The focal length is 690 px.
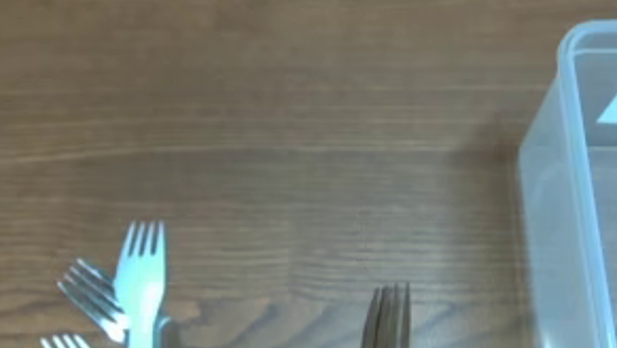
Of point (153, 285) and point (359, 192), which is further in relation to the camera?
point (359, 192)

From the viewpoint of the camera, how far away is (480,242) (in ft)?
1.243

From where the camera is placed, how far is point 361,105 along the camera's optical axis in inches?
16.35

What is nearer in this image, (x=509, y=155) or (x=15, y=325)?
(x=15, y=325)

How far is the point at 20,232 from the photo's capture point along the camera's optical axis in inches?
14.57

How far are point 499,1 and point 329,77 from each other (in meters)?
0.128

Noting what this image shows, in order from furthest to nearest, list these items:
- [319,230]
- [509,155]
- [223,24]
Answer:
[223,24]
[509,155]
[319,230]

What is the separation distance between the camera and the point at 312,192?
0.388 metres

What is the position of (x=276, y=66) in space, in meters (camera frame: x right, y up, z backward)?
(-0.020, 0.066, -0.425)

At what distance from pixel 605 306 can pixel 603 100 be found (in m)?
0.144

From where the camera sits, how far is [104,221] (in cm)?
37.5

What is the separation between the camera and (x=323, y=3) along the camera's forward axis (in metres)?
0.449

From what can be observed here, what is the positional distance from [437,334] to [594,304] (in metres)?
0.106

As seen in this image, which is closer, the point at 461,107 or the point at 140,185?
the point at 140,185

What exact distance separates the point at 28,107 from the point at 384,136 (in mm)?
212

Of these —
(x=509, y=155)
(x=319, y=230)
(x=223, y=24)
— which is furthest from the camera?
(x=223, y=24)

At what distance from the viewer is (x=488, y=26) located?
447 millimetres

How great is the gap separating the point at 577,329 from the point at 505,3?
24.5 centimetres

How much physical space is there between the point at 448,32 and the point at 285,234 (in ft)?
0.566

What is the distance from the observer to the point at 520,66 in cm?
43.3

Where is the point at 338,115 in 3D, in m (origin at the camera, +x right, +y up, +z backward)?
(0.017, 0.034, -0.412)

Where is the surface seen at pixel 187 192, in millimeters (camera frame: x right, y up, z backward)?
(-68, -10, -385)

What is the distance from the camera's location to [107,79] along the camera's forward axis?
416mm
